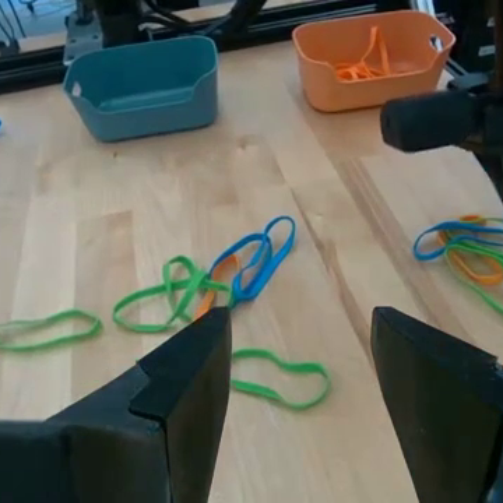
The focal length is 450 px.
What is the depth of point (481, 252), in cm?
33.0
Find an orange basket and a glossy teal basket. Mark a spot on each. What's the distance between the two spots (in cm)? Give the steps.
Orange basket: at (375, 55), depth ≈ 51.7 cm
Glossy teal basket: at (139, 85), depth ≈ 51.5 cm
Gap in the image plane ≈ 27.3 cm
Depth gap = 51.7 - 51.5 = 0.2 cm
Straight-line distance = √(gap in the image plane² + depth gap²) = √(27.3² + 0.2²) = 27.3 cm
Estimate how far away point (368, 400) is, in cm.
26.7
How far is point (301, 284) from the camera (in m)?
0.329
